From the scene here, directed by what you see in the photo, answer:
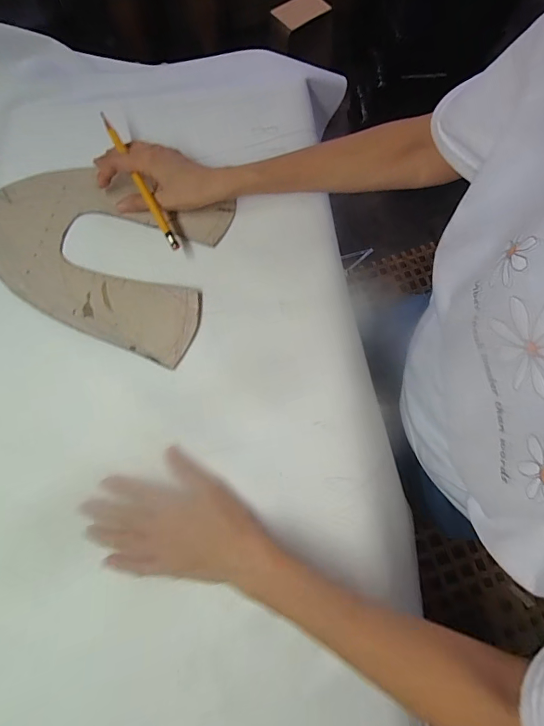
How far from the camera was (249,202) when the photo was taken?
16.46 inches

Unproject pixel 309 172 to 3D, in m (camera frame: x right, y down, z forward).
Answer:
(0.039, -0.200, 0.381)

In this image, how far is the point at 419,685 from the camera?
11.42 inches

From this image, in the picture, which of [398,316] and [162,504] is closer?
[162,504]

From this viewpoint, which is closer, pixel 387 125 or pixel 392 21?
pixel 387 125

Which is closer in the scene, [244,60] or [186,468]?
[186,468]

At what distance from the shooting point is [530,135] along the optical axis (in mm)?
232

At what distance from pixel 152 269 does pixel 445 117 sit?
0.319 metres

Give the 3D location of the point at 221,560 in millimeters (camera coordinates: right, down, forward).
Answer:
(-44, 166, 345)

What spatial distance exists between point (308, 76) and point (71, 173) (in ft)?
1.073

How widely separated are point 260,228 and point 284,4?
1.145 metres

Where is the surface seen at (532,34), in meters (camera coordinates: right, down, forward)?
(0.166, -0.210, 0.224)

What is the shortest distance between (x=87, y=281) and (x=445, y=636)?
0.456m

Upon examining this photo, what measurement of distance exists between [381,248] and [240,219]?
36.28 inches

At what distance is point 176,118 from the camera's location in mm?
456

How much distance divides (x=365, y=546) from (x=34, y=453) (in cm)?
36.0

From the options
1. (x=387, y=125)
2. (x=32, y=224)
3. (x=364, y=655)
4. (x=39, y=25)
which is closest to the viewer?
(x=364, y=655)

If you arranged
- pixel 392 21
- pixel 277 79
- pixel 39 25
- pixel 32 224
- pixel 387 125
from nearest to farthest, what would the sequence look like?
1. pixel 387 125
2. pixel 32 224
3. pixel 277 79
4. pixel 392 21
5. pixel 39 25

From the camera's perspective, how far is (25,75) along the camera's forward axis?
18.34 inches

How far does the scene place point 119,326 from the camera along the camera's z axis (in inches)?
16.01

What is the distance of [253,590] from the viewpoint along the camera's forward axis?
338 mm

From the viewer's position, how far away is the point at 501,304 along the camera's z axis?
0.251 meters

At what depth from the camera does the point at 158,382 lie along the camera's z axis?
39.9 centimetres
